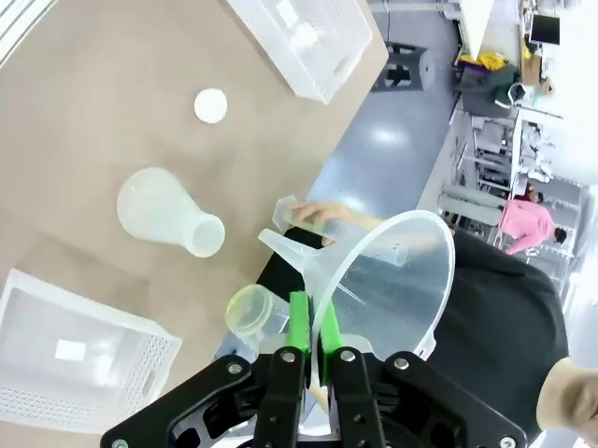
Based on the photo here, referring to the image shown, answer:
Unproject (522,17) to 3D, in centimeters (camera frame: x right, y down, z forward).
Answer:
(213.3, -204.1, 229.4)

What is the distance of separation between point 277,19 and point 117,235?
1.473 feet

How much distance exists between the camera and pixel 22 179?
12.32 inches

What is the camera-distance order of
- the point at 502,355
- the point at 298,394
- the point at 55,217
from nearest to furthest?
the point at 298,394 → the point at 55,217 → the point at 502,355

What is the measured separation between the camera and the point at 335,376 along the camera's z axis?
0.305 feet

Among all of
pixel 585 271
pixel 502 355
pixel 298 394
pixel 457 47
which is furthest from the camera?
pixel 585 271

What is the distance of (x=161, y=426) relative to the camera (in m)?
0.073

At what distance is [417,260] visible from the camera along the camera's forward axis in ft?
0.573

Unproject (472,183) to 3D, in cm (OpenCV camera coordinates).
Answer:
(282.6, -75.4, 509.2)

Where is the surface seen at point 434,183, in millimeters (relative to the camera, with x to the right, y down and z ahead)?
(1501, -516, 3618)

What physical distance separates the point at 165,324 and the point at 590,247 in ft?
17.920

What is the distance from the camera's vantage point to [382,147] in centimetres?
249.6

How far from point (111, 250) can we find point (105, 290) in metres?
0.064

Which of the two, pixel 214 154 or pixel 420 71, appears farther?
pixel 420 71

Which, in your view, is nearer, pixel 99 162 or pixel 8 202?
pixel 8 202

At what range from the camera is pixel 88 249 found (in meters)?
0.409

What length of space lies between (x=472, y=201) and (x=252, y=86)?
13.250 ft

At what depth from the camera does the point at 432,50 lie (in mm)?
2733

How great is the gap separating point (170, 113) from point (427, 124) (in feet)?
10.160

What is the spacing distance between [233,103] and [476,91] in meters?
3.478

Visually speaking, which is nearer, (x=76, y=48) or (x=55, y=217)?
(x=76, y=48)

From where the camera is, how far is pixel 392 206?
2909mm

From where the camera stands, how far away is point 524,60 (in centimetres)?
268.0
